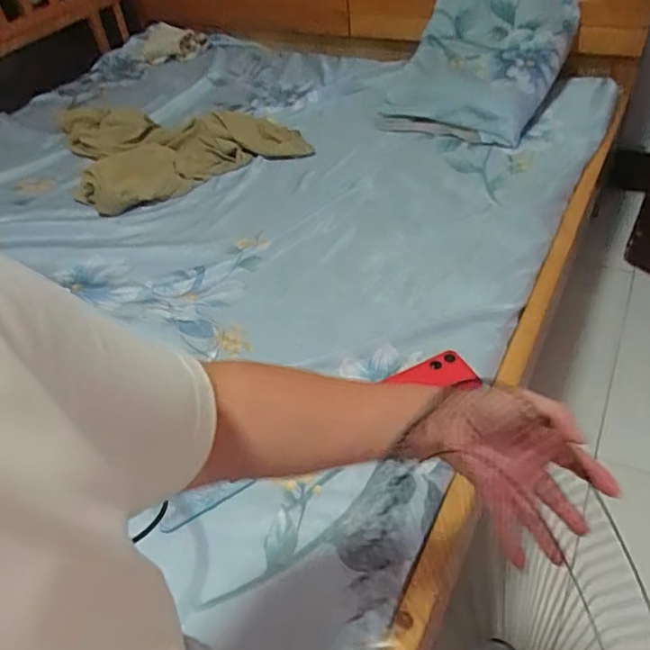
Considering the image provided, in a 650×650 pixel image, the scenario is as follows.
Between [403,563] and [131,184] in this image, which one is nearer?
[403,563]

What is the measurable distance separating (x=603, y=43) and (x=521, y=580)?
54.25 inches

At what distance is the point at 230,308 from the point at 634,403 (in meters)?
0.898

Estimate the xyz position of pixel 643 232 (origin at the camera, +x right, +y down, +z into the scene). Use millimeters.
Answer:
(788, -228, 1398)

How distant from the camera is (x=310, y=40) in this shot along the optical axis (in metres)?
1.782

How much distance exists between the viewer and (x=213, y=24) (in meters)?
1.860

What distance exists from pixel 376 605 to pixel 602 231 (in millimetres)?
1240

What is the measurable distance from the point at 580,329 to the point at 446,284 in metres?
0.801

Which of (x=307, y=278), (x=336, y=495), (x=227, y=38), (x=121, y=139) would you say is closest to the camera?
(x=336, y=495)

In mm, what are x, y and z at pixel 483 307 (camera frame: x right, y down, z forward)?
(241, -27, 856)

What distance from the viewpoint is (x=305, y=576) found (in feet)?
1.985

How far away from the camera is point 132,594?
0.232m

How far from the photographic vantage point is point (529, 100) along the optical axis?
1212mm

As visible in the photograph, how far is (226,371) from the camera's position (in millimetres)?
397

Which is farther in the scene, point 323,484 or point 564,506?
point 323,484

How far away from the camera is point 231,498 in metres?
0.675

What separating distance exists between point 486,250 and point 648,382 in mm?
578

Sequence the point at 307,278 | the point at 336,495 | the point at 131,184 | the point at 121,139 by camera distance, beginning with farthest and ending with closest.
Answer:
the point at 121,139, the point at 131,184, the point at 307,278, the point at 336,495

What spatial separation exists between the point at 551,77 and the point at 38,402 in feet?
4.314

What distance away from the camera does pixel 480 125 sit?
1.210 metres

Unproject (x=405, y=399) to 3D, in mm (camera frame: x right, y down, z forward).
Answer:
(59, 55, 417)

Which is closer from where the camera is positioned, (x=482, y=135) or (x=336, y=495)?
(x=336, y=495)

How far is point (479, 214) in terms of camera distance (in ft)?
3.410
